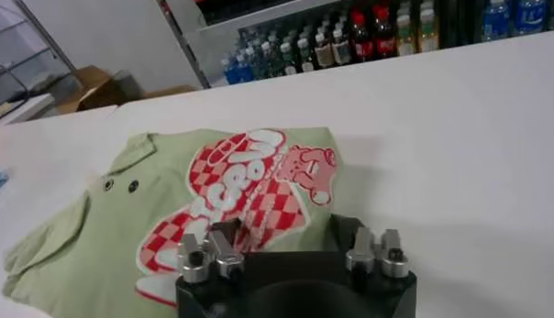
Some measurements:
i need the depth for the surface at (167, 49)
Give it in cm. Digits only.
213.2

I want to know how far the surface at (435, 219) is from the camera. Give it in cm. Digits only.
20.1

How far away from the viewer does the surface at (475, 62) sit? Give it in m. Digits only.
0.308

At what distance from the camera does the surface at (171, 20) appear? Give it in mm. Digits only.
1165

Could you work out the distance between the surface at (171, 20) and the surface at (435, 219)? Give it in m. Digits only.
1.231

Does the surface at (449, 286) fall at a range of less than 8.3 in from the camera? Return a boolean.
true

